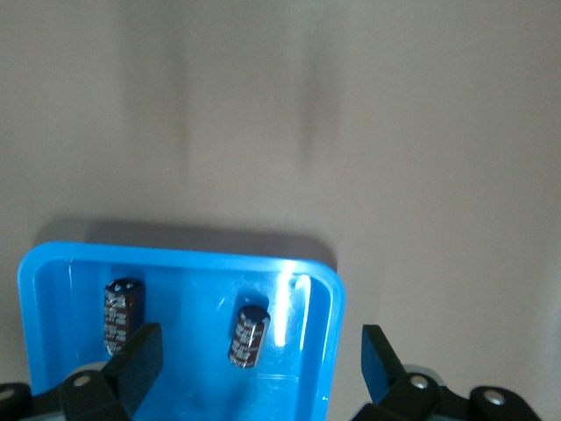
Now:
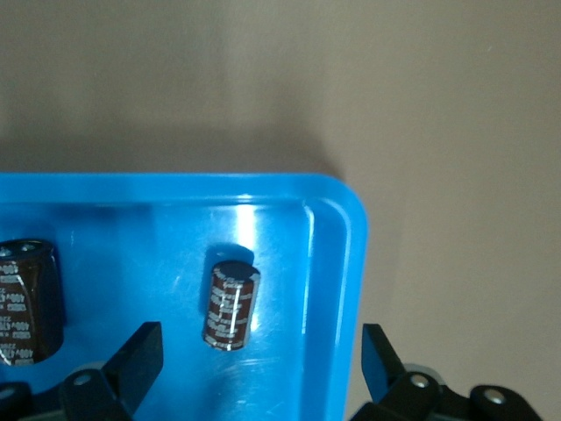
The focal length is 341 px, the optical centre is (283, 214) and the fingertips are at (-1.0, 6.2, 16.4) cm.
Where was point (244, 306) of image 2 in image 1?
[256, 339]
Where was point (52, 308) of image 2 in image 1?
[138, 323]
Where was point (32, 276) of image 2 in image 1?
[131, 304]
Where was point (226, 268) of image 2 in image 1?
[248, 311]
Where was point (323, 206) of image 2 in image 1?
[314, 279]
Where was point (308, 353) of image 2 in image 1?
[302, 377]
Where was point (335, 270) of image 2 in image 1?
[322, 322]
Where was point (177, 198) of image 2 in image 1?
[217, 267]
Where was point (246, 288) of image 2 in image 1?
[259, 328]
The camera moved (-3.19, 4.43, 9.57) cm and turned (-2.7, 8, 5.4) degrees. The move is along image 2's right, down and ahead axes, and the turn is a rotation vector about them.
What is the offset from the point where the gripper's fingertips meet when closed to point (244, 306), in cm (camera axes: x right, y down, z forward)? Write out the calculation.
In image 1: (256, 339)
Lens distortion: small
Corrected for the turn = (256, 339) rotated by (2.7, -8, -5.4) degrees = (219, 327)
Parallax in x = 219 - 244 = -25 px
Pixels from centre = 219 - 283 = -64 px
Depth = (focal length * move right - pixels from centre * move ahead) / parallax = (341 * (-3.19) - (-64) * 9.57) / (-25) = (-1087.79 - (-612.48)) / (-25) = -475.31 / (-25) = 19.0 cm
Right of the camera = (x - centre x) * depth / focal length = (244 - 283) * 19.0 / 341 = -2.2 cm
Down from the camera = (y - centre y) * depth / focal length = (306 - 214) * 19.0 / 341 = 5.1 cm
From the fingertips = (right, down, depth) - fingertips = (-2.2, 5.1, 19.0) - (-1.0, 6.2, 16.4) = (-1.2, -1.1, 2.6) cm
Between the fingers? no
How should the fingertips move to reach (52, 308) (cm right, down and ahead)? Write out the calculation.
In image 1: (138, 323)
Lens distortion: small
Corrected for the turn = (138, 323) rotated by (2.7, -8, -5.4) degrees = (92, 329)
Parallax in x = 92 - 52 = 40 px
Pixels from centre = 92 - 283 = -191 px
Depth = (focal length * move right - pixels from centre * move ahead) / parallax = (341 * (-3.19) - (-191) * 9.57) / 40 = (-1087.79 - (-1827.87)) / 40 = 740.08 / 40 = 18.5 cm
Right of the camera ≈ -12.7 cm
Down from the camera ≈ 5.2 cm
From the fingertips = (right, down, depth) - fingertips = (-12.7, 5.2, 18.5) - (-1.0, 6.2, 16.4) = (-11.7, -1.0, 2.1) cm
Between the fingers? no
